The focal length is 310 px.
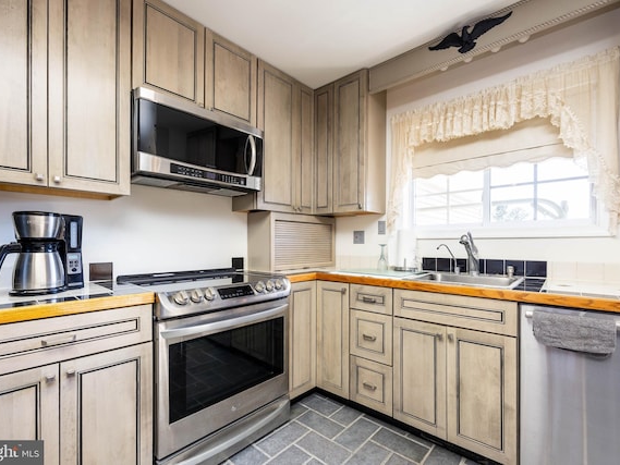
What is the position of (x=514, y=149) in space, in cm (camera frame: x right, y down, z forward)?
(135, -55, 199)

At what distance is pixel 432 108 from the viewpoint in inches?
91.9

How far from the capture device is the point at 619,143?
1648mm

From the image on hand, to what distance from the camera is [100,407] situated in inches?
50.3

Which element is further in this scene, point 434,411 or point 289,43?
point 289,43

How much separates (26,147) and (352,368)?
2110 mm

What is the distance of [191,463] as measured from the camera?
1471 millimetres

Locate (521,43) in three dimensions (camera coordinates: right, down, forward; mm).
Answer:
(1324, -1186, 1885)

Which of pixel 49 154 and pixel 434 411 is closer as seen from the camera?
pixel 49 154

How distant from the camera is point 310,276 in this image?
86.8 inches

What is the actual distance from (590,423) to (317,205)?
2.05 m

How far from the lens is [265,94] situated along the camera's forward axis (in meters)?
2.29

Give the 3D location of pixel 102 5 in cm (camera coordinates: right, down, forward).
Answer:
(-102, -111, 153)

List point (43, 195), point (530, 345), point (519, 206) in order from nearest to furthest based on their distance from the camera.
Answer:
1. point (530, 345)
2. point (43, 195)
3. point (519, 206)

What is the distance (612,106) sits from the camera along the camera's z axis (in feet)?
5.41

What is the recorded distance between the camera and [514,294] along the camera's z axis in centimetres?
142

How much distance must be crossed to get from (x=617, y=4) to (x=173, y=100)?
2.49 m

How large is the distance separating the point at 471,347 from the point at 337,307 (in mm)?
879

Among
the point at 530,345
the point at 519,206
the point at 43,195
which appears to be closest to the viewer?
the point at 530,345

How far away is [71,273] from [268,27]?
1790mm

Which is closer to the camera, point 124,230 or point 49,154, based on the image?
point 49,154

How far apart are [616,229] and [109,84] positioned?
9.14 feet

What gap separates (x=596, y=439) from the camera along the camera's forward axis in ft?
4.12
